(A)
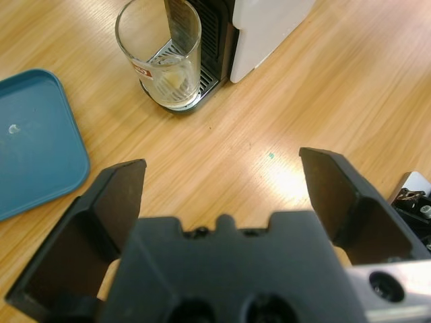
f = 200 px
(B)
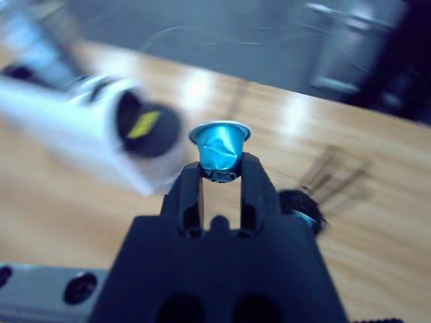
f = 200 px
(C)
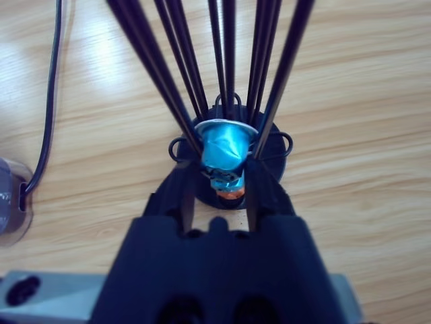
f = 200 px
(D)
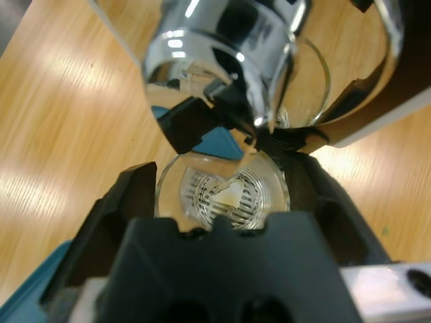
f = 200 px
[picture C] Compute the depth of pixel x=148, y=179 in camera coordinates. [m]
Pixel x=148, y=179 sits about 0.209 m away.
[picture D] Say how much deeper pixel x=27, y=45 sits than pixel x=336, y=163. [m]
I'd say 0.053 m.
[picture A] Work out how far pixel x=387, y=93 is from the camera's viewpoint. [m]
Its depth is about 0.308 m.
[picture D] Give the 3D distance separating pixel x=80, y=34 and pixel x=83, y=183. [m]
Roughly 0.195 m in a straight line.
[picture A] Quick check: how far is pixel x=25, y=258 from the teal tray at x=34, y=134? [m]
Approximately 0.151 m.
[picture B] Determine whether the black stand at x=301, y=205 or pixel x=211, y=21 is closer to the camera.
The black stand at x=301, y=205.
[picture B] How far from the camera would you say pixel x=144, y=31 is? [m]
Maybe 2.050 m.
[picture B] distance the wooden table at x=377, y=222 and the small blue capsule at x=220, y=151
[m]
The distance is about 0.439 m.
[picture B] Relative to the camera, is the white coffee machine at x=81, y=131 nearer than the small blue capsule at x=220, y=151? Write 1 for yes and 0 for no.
0
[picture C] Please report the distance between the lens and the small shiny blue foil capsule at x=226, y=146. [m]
Roughly 0.097 m.
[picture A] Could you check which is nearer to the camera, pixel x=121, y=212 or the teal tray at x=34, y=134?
It looks like pixel x=121, y=212 is nearer.
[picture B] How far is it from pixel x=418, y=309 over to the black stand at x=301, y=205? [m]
Around 0.262 m, point to point.
